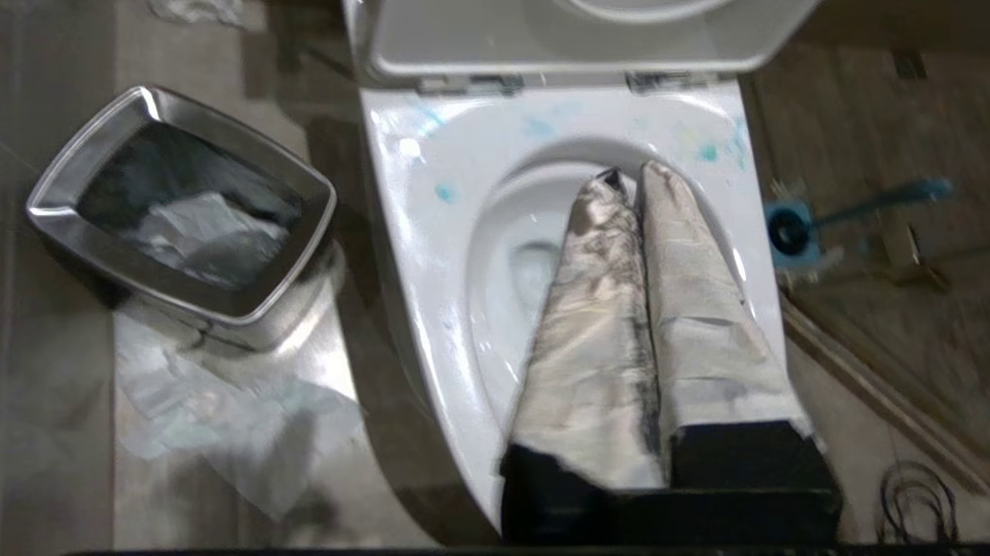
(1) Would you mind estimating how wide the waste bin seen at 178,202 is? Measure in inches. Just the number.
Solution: 9.9
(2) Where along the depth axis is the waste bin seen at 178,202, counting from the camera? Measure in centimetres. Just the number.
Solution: 70.8
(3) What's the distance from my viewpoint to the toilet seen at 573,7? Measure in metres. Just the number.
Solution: 0.514
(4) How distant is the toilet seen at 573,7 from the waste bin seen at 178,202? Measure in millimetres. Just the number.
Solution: 521
